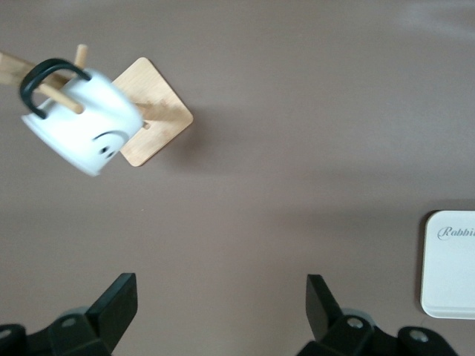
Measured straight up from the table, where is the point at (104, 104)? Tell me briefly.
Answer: Measured up from the table, the point at (104, 104) is at 28.8 cm.
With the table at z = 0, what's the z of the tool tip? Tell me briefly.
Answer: To bring its tips level with the table, the hand must descend 42.6 cm.
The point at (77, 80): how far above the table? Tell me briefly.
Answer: The point at (77, 80) is 29.0 cm above the table.
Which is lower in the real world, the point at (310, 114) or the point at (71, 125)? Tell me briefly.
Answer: Of the point at (310, 114) and the point at (71, 125), the point at (310, 114) is lower.
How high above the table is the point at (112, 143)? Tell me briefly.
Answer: Measured up from the table, the point at (112, 143) is at 27.1 cm.
